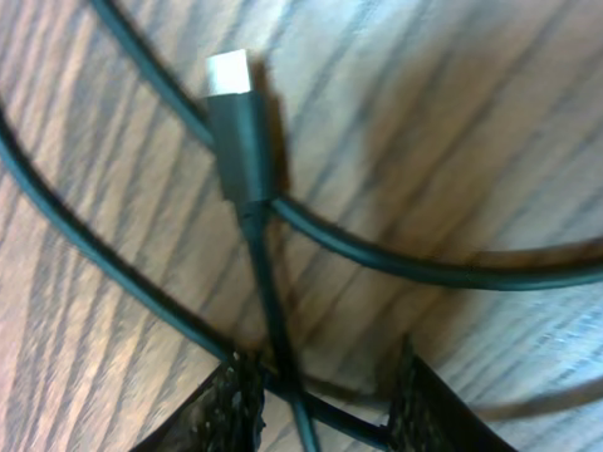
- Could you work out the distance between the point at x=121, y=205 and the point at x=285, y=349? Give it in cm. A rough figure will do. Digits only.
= 5
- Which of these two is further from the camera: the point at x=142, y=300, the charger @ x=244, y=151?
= point at x=142, y=300
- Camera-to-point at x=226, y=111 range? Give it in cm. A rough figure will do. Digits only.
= 8
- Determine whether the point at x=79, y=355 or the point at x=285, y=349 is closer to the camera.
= point at x=285, y=349
